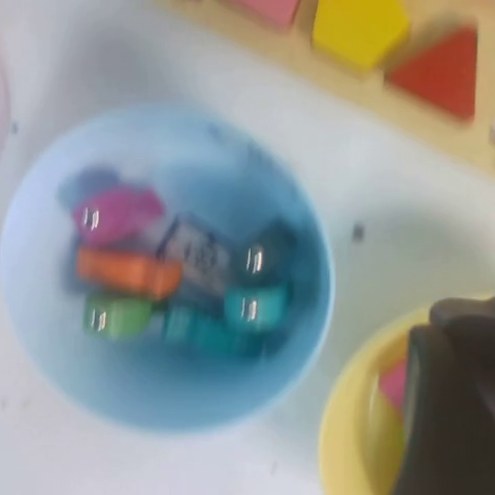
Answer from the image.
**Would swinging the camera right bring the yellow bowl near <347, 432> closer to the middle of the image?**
Yes

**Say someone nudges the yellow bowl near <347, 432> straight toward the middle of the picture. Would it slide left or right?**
Left

